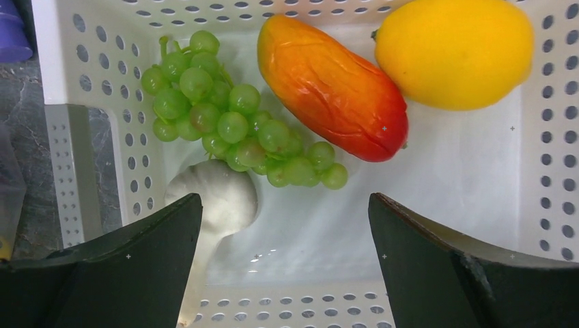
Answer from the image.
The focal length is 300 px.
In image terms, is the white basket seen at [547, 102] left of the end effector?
No.
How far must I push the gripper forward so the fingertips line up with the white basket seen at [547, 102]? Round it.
7 cm.
